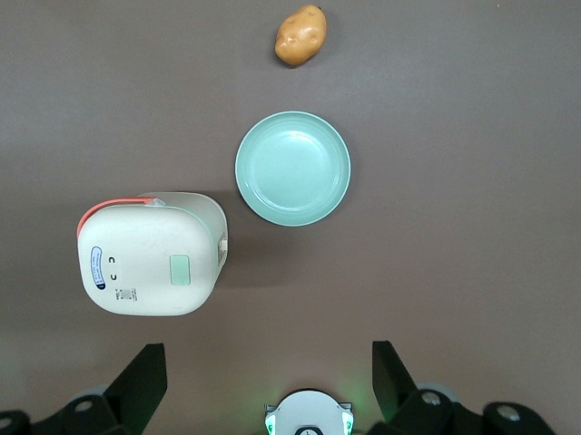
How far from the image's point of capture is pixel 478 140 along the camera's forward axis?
0.612 metres

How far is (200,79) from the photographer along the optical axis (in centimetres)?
59.2

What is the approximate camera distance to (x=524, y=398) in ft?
2.431

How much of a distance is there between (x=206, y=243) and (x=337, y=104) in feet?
1.057

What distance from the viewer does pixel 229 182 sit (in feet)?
2.082

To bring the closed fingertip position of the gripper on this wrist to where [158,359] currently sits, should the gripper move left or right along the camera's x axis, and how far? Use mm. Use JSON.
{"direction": "left", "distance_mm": 42}

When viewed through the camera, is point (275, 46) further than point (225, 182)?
No

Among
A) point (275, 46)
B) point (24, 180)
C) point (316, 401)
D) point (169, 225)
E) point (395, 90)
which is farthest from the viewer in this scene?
point (316, 401)

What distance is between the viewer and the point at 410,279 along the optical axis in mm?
677

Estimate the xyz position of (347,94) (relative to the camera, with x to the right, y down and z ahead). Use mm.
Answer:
(90, -211, 596)

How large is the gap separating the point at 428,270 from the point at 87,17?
29.31 inches

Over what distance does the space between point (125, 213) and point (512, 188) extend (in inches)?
25.53

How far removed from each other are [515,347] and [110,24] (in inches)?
38.13

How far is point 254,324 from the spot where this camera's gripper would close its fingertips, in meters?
0.577

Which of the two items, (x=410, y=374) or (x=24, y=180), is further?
(x=410, y=374)

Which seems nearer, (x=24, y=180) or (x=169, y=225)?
(x=169, y=225)

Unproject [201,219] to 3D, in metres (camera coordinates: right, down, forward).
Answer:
(-0.134, 0.002, 0.503)

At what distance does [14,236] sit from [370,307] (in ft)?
2.302

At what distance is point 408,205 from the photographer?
2.103 feet

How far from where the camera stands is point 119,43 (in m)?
0.579

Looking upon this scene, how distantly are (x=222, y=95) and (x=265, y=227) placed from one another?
244 millimetres

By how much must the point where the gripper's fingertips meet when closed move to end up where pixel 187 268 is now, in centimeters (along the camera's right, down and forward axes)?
(-13.8, 1.6, 32.7)

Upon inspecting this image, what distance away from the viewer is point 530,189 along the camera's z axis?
632mm

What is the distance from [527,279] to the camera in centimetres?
67.5

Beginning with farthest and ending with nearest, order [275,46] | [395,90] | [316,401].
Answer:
[316,401], [395,90], [275,46]

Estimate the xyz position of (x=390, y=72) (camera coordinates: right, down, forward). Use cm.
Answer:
(16.2, -24.5, 58.7)

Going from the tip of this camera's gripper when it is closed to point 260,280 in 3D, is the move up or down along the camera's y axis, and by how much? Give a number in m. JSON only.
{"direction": "down", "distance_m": 0.068}
